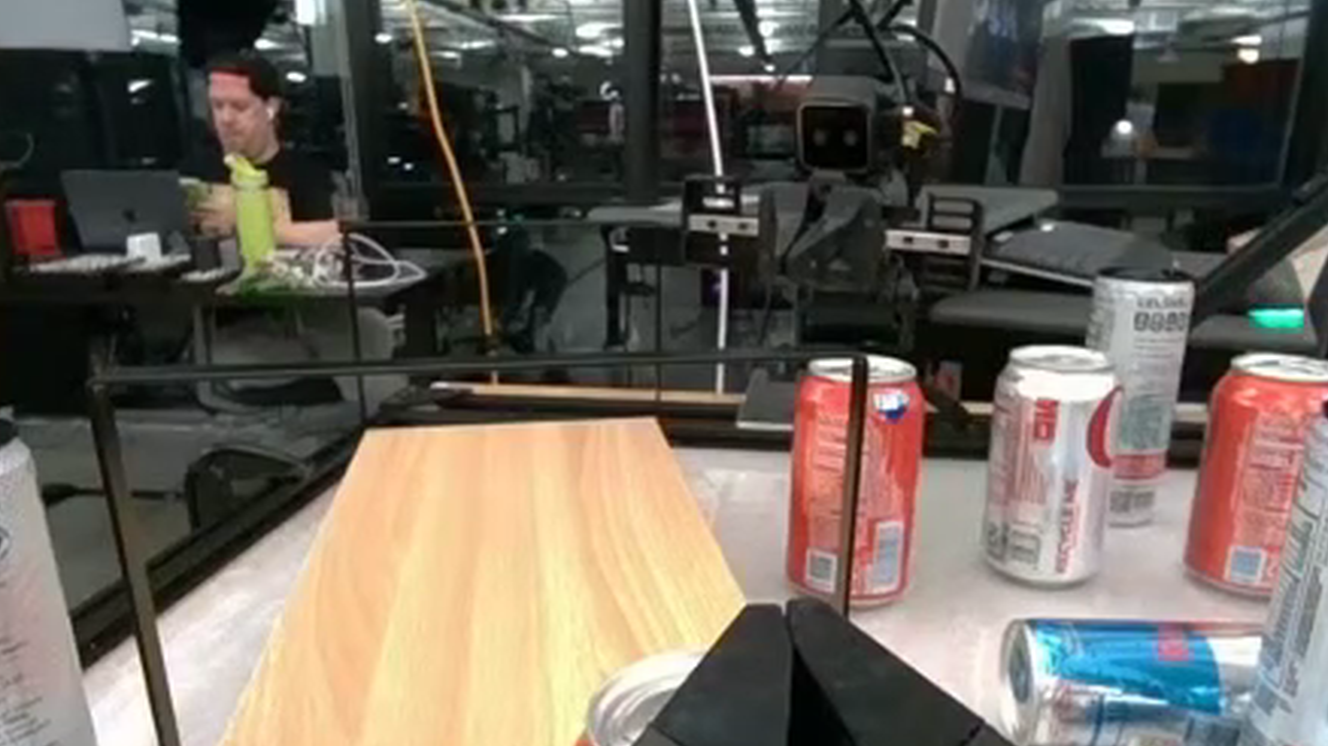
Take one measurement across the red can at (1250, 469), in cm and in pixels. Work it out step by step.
Real size: about 12.7 cm
Edges: (1206, 581), (1295, 356)
Size in pixels = sqrt((1295 - 1206)^2 + (581 - 356)^2) = 242 px
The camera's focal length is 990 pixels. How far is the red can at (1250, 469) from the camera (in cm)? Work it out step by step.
Distance from the camera = focal length * real size / size in pixels = 990 * 12.7 / 242 = 52.0 cm
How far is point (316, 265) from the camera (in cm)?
225.3
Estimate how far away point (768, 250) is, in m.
0.577
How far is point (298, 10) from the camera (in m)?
3.065
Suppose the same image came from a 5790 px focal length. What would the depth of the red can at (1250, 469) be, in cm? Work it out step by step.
Distance from the camera = focal length * real size / size in pixels = 5790 * 12.7 / 242 = 303.9 cm
